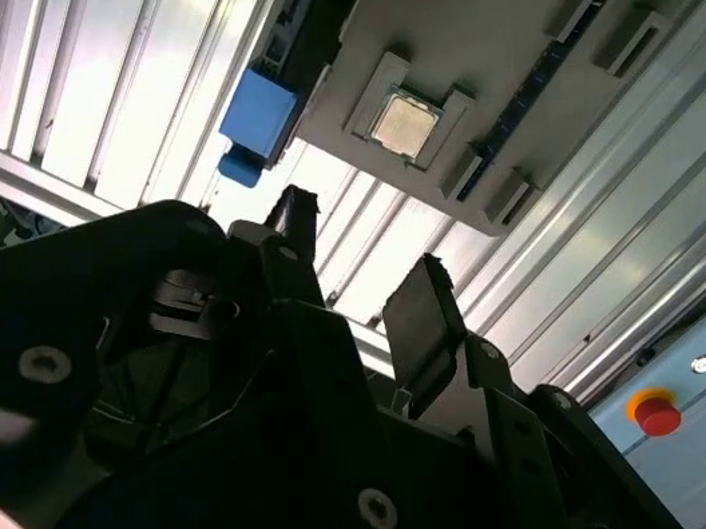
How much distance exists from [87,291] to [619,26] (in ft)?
1.11

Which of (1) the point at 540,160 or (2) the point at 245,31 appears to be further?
(1) the point at 540,160

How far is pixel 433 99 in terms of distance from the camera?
338 mm

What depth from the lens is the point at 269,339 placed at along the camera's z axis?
9.1 centimetres

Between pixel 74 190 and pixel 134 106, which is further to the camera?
pixel 74 190

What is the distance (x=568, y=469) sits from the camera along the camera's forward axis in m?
0.10

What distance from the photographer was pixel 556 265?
1.336 feet

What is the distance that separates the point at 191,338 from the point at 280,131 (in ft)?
0.37

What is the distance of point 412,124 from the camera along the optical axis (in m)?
0.34

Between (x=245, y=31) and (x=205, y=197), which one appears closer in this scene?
(x=245, y=31)

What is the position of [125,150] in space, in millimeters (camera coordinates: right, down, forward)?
(-159, -80, 364)

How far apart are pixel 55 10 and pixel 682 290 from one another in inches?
18.94

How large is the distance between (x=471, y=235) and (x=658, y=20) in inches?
6.61

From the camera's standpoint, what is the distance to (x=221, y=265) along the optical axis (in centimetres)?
10.6

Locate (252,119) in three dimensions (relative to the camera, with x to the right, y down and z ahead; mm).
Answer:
(-37, -53, 194)

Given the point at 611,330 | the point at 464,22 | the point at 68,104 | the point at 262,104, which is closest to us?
the point at 262,104

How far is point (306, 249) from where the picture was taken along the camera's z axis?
12.1 cm

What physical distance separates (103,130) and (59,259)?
12.54 inches

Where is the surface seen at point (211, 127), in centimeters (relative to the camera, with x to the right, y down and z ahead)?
(-9.5, -9.3, 35.7)

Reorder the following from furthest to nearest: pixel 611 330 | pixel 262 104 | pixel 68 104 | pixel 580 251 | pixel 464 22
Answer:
pixel 611 330 > pixel 580 251 > pixel 68 104 > pixel 464 22 > pixel 262 104

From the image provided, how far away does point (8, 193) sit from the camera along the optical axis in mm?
378

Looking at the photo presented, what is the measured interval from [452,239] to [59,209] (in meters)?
0.29

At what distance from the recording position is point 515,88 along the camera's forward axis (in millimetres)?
336
